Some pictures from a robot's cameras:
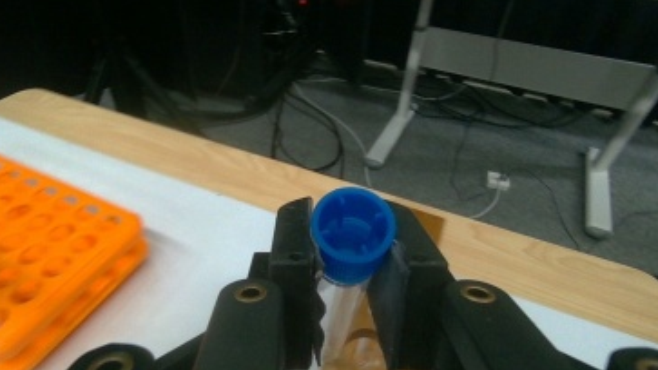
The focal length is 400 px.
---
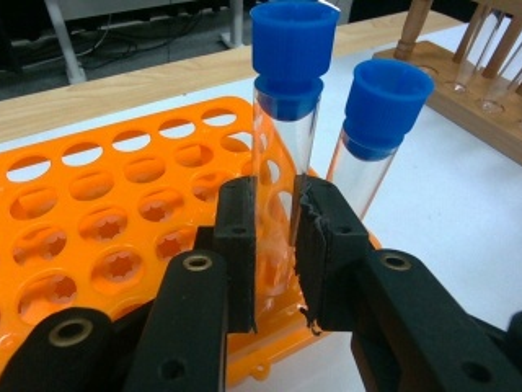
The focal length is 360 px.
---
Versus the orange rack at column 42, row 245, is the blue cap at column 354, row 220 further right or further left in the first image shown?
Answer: right
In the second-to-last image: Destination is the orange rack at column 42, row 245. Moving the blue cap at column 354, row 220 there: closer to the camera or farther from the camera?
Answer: farther
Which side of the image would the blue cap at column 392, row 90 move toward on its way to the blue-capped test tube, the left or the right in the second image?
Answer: left
